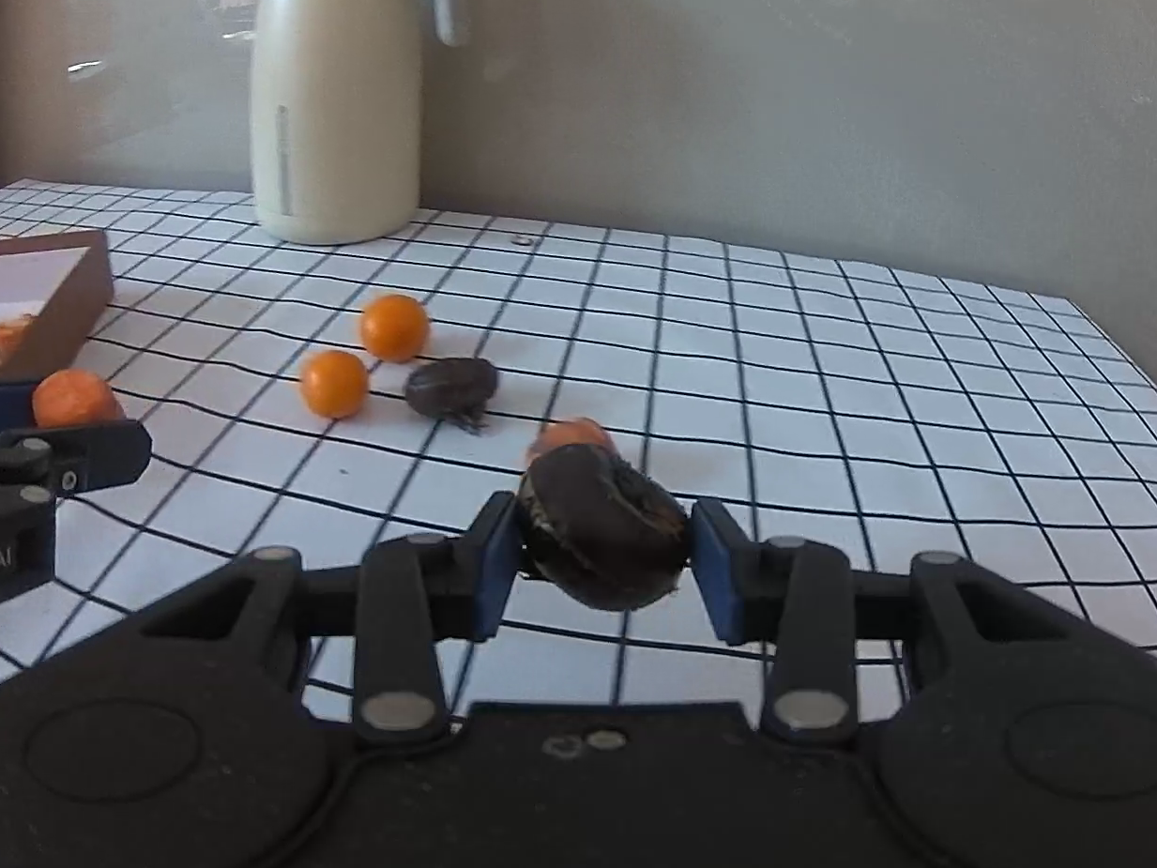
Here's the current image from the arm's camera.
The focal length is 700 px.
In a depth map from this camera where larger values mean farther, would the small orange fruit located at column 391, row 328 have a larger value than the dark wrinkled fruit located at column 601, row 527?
yes
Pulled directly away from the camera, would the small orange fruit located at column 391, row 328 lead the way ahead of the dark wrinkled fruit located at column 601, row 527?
yes
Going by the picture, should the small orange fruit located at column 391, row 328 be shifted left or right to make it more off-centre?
left
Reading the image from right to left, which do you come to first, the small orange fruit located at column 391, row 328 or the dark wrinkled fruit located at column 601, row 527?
the dark wrinkled fruit
